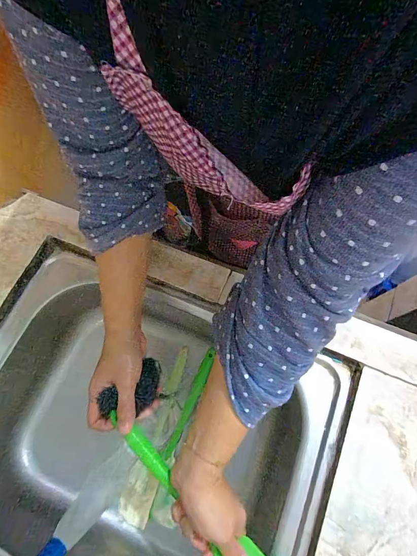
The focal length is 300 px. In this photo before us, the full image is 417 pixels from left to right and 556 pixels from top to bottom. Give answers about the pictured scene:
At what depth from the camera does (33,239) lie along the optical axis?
470 mm

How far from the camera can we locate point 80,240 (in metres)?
0.46

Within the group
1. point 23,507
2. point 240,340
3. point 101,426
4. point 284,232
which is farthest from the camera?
point 23,507

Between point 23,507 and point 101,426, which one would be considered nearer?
point 101,426

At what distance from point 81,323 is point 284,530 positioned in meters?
0.42

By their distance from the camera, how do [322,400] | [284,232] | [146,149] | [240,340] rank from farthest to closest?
1. [322,400]
2. [146,149]
3. [240,340]
4. [284,232]

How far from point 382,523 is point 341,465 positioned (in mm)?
66

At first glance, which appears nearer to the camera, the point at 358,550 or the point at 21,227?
the point at 358,550

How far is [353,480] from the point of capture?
1.162ft

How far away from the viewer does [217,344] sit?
30.0cm

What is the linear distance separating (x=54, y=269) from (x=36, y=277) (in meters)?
0.03

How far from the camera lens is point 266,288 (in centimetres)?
26.3

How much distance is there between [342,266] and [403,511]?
328 millimetres

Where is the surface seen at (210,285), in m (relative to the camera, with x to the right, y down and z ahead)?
(0.003, 0.011, 0.435)

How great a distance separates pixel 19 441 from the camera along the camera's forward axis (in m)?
0.48

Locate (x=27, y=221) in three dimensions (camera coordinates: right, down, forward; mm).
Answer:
(-286, -89, 479)

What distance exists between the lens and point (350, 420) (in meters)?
0.38

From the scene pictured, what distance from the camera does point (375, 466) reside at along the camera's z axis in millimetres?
356

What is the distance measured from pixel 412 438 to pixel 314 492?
0.442 ft

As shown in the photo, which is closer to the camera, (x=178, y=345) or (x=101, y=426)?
(x=101, y=426)

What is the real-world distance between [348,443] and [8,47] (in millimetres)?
1114

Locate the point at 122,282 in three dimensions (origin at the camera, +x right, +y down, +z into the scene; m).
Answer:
(-0.103, 0.005, 0.361)

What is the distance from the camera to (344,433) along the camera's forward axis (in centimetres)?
37.7
